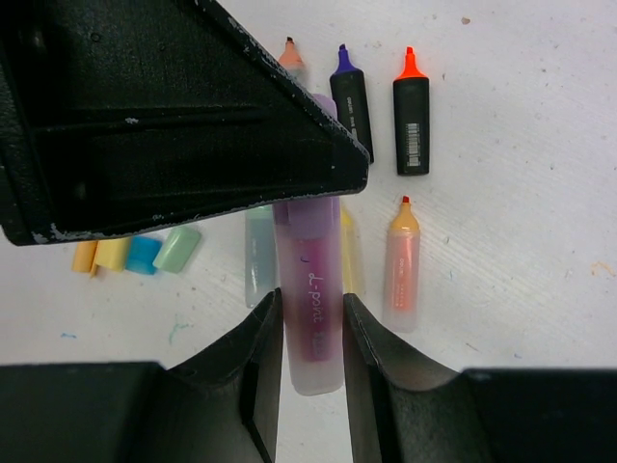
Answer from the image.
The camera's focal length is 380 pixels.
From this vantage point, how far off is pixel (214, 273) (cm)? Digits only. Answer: 32.4
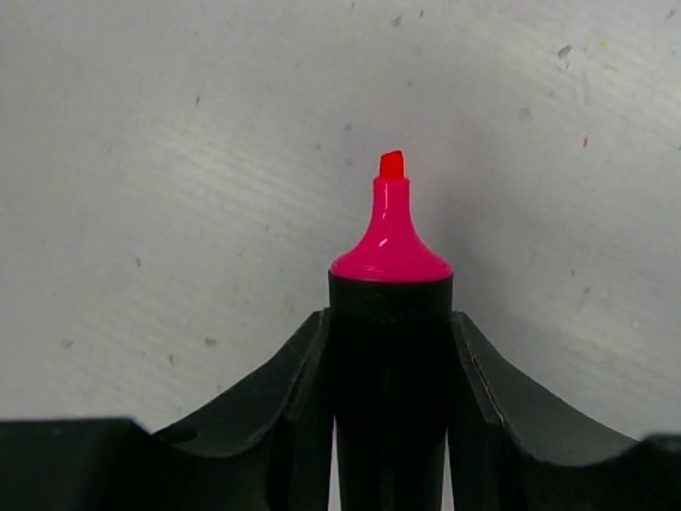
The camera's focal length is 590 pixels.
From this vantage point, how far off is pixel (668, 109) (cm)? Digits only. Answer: 14.1
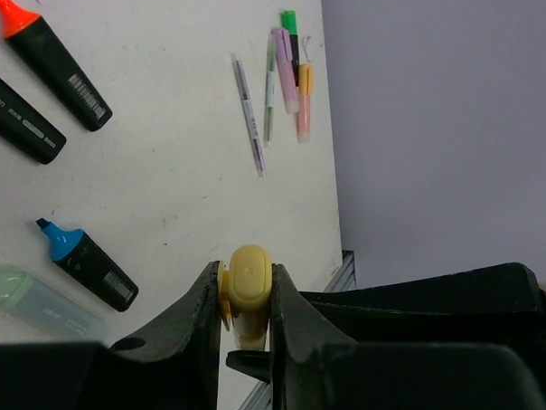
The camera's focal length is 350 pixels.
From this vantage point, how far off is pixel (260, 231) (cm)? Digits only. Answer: 47.4
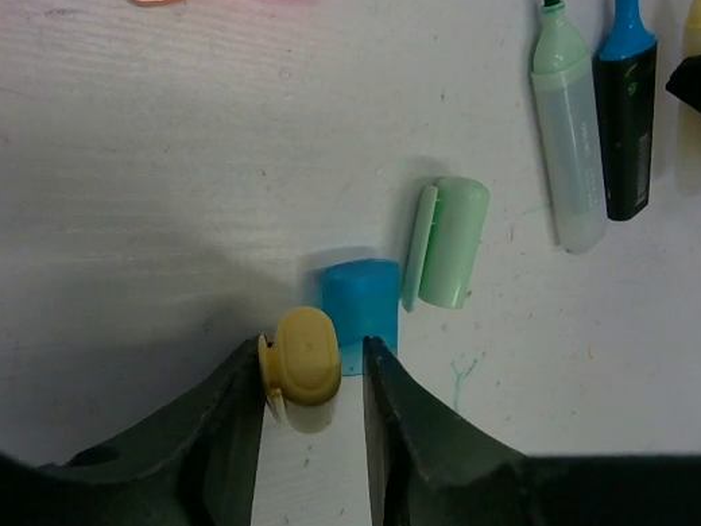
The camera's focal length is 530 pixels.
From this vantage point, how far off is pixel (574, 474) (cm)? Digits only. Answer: 3.4
